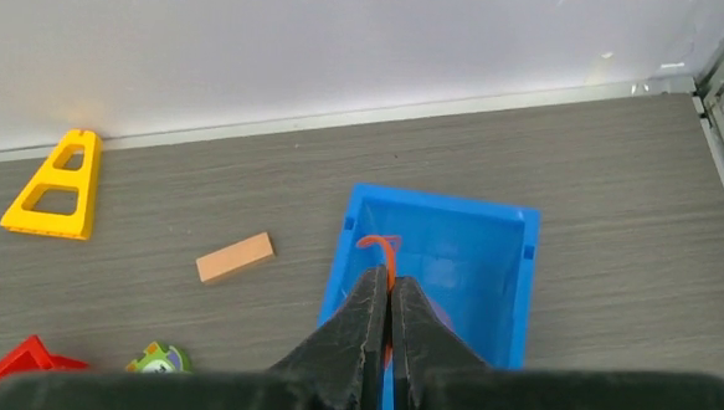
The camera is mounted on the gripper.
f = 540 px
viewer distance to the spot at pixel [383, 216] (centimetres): 46.5
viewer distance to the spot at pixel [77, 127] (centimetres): 63.5
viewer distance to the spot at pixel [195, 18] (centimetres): 50.1
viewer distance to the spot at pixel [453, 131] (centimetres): 58.9
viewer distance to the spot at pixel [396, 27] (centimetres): 51.8
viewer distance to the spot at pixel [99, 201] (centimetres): 60.9
